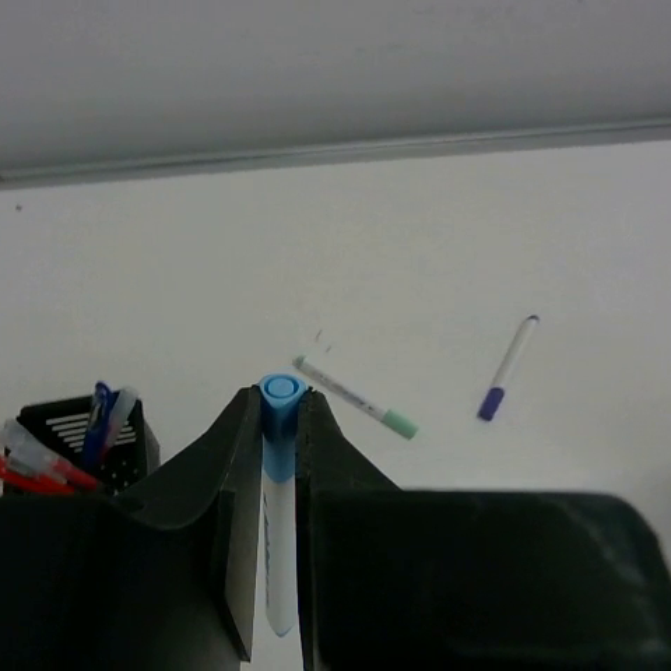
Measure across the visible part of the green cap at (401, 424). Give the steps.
True span ~ 3.0 cm
Edges: (385, 414), (414, 433)
Apparent span = sqrt((414 - 385)**2 + (433 - 414)**2) = 35 px
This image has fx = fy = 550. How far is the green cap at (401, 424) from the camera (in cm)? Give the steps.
Depth = focal length * true span / apparent span = 550 * 3.0 / 35 = 47.1 cm
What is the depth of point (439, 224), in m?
0.589
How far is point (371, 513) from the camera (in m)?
0.033
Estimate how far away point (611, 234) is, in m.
0.599
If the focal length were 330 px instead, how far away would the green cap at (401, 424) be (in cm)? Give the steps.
Depth = focal length * true span / apparent span = 330 * 3.0 / 35 = 28.3 cm
